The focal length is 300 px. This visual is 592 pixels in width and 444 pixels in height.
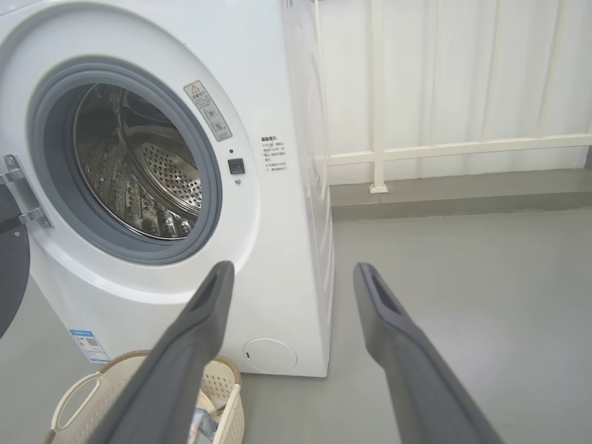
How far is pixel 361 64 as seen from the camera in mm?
1018

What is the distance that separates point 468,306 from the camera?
706 millimetres

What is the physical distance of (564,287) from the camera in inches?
28.03

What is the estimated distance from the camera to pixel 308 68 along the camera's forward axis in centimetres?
46.8

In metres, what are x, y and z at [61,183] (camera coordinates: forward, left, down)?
(0.483, 0.390, -0.064)

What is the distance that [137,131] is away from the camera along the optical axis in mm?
714

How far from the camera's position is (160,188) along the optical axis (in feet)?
2.602

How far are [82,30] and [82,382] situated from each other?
1.708 feet

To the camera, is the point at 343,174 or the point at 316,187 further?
the point at 343,174

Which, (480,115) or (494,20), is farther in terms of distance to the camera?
(480,115)

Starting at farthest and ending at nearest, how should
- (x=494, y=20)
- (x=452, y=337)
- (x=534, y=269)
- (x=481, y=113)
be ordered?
(x=481, y=113), (x=494, y=20), (x=534, y=269), (x=452, y=337)

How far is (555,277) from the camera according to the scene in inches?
29.30

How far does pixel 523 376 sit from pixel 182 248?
63.0cm

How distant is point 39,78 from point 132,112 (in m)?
0.302

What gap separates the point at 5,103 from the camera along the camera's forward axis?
1.350ft

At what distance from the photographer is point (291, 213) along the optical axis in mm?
409

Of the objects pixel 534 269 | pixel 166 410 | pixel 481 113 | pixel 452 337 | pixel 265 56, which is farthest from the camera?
pixel 481 113

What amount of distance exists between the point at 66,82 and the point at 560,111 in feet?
4.457

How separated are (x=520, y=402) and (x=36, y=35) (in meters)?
0.893

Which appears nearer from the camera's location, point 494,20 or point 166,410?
point 166,410

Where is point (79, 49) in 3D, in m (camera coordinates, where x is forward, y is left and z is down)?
(0.362, 0.273, -0.218)

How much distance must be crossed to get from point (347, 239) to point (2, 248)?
2.833ft

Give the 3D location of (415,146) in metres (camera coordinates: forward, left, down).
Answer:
(1.148, -0.444, -0.282)
